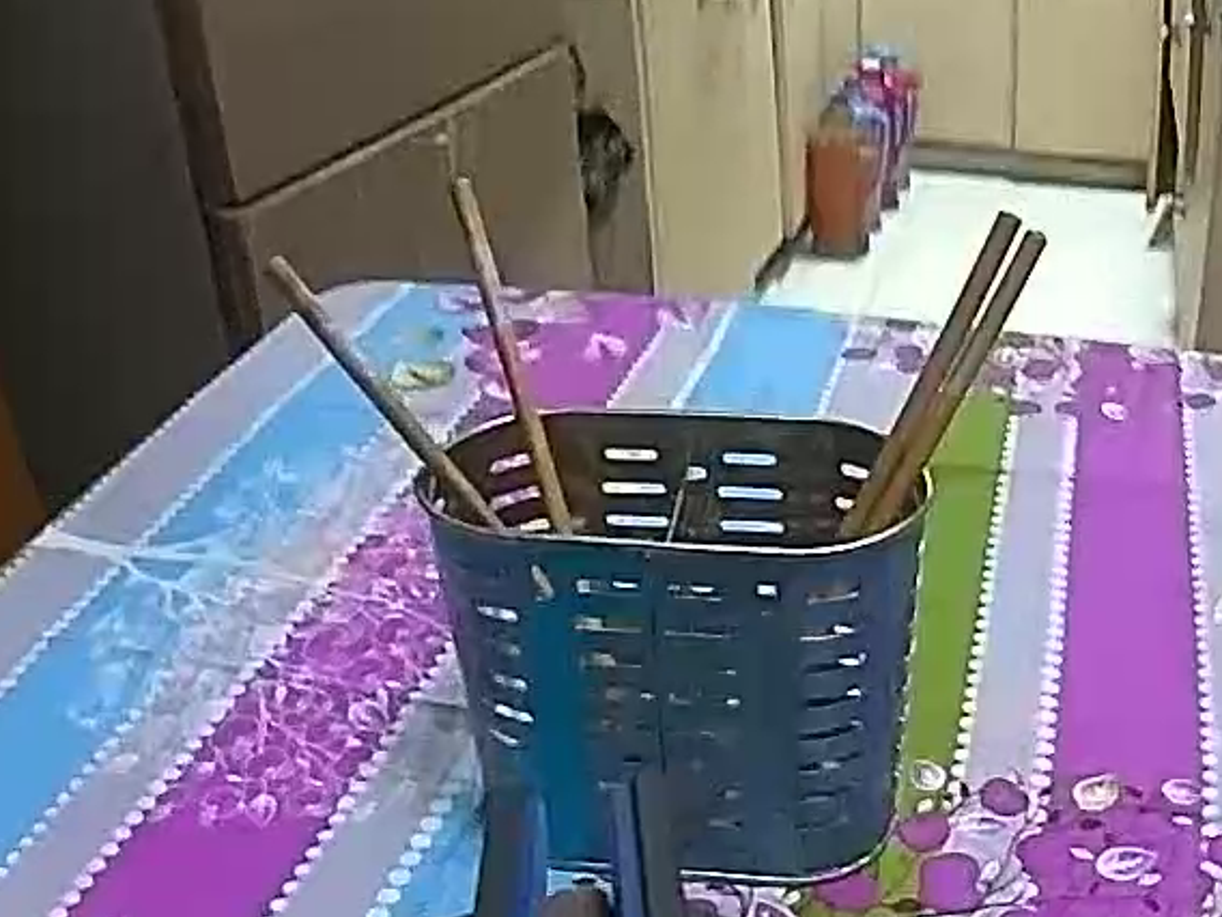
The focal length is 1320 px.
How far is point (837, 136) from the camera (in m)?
2.710
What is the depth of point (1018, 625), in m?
0.537
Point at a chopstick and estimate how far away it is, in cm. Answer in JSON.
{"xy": [446, 457], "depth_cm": 40.9}
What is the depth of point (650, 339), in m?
0.796
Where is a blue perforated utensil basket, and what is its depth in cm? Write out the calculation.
Location: (708, 640)
Endpoints: (452, 628), (907, 657)
Size in the image = √((907 − 452)² + (657 − 628)²) = 456 px
Physical size ≈ 14.0 cm
Distance from the camera = focal length × physical size / size in the image = 1320 × 14.0 / 456 = 40.5 cm
